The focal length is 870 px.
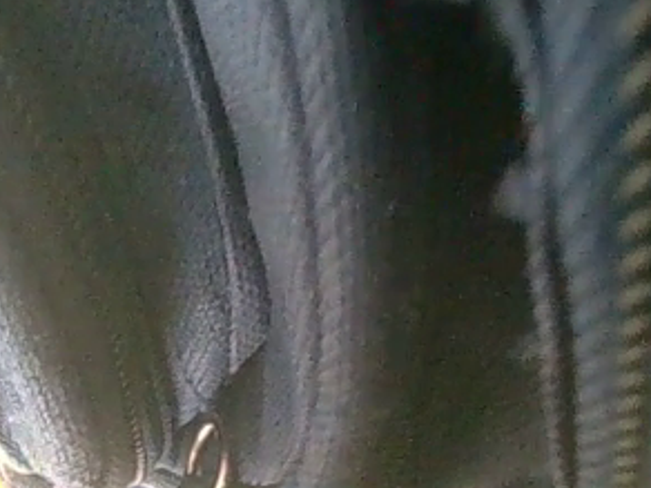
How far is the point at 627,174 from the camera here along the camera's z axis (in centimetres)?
6.5

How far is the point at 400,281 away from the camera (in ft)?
0.26

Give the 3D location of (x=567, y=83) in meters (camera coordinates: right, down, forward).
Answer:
(0.018, -0.012, 0.064)

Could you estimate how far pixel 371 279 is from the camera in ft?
0.25

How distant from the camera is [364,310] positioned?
78 mm

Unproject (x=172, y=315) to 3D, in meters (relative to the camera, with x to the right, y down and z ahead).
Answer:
(-0.016, 0.007, 0.090)

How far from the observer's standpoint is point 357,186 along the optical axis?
0.07 meters

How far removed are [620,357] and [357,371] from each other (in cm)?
2.4

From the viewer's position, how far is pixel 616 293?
0.225ft

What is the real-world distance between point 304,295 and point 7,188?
2.9cm

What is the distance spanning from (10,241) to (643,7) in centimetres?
5.8

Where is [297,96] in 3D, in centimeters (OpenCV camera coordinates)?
(-0.2, -1.2, 7.1)

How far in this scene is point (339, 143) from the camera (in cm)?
7.2

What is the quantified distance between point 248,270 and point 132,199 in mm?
13

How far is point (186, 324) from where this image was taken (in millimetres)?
90

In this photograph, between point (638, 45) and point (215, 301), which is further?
point (215, 301)

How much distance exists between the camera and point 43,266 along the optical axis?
0.278 ft
